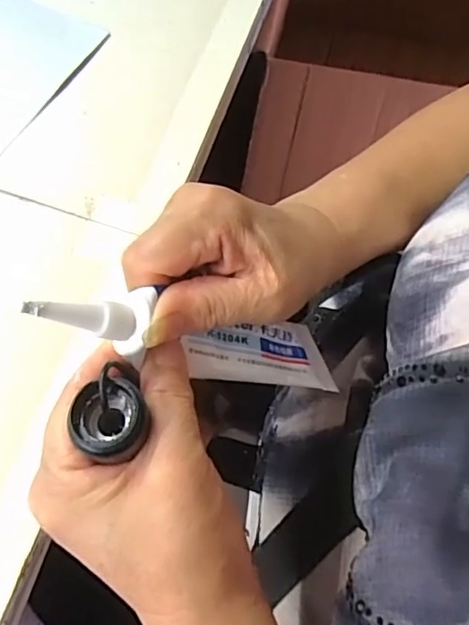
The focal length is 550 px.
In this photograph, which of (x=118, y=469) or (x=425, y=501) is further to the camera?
(x=425, y=501)

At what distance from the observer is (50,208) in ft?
1.05

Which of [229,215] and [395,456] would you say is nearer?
[229,215]

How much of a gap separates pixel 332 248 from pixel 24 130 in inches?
8.51

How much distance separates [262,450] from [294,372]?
100mm

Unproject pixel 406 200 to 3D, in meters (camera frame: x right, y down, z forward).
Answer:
(0.087, -0.061, 0.294)

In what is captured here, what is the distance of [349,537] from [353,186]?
0.547 feet

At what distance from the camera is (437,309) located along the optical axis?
24.8 centimetres

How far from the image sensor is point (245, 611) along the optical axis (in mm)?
204

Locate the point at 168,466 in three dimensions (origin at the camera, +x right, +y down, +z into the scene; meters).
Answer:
(-0.024, 0.050, 0.195)

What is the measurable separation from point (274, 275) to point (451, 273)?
0.259 ft

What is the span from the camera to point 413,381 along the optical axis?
237 mm

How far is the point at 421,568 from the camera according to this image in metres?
0.21

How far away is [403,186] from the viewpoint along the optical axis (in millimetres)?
295

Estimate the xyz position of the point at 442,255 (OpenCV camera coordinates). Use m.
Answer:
(0.091, -0.028, 0.259)

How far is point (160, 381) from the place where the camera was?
21.7cm

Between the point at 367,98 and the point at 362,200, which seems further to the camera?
the point at 367,98

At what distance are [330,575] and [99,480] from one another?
133 millimetres

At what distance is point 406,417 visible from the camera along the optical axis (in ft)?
0.79

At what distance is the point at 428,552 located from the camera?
20.7 centimetres

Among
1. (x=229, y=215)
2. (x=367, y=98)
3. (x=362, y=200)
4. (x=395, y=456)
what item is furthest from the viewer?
(x=367, y=98)

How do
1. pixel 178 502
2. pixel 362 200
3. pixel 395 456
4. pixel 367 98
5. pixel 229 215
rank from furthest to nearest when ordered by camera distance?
pixel 367 98 > pixel 362 200 > pixel 395 456 > pixel 229 215 > pixel 178 502
